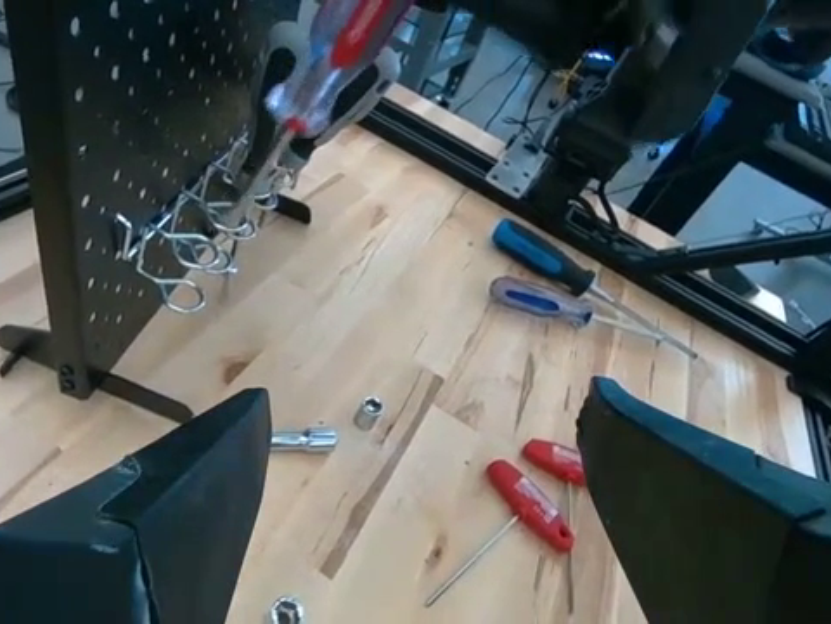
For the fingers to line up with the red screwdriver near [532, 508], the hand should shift 4.1 inches to the right.
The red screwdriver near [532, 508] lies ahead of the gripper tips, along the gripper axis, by 9.1 inches.
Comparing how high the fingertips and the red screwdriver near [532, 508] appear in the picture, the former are higher.
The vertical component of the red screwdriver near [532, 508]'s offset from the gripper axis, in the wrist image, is 8.2 inches down.
